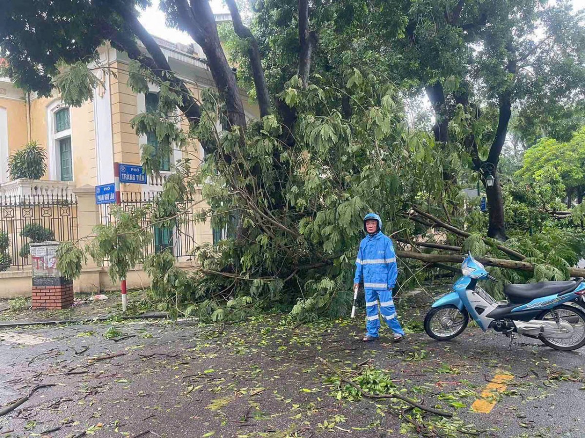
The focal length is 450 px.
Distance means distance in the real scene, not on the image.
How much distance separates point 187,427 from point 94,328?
460 cm

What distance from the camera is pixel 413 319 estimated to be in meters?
6.87

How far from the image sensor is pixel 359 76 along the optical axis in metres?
7.46

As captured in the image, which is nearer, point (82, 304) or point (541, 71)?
point (82, 304)

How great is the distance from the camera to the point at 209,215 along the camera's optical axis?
770 centimetres

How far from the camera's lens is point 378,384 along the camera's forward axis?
166 inches

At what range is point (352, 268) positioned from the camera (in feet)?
23.0

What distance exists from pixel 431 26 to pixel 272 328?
778 cm

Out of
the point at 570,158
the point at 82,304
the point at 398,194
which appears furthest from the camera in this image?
the point at 570,158

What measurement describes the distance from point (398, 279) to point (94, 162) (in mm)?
10723

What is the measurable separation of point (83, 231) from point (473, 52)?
10989 mm

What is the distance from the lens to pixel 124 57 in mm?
13695

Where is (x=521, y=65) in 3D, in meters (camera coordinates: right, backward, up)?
(6.33, -12.36, 4.24)

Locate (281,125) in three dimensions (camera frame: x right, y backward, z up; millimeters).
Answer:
(-201, -8195, 1720)

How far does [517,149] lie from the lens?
39719 mm

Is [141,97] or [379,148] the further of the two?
[141,97]

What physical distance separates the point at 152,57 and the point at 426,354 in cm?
727

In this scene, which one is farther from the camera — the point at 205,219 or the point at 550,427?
the point at 205,219

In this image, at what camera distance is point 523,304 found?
5.16 metres

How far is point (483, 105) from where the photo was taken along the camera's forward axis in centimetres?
1374

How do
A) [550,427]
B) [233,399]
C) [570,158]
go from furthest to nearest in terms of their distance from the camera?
[570,158]
[233,399]
[550,427]

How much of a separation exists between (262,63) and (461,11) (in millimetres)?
5524

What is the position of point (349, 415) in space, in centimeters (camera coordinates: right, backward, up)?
(46, -363, -160)
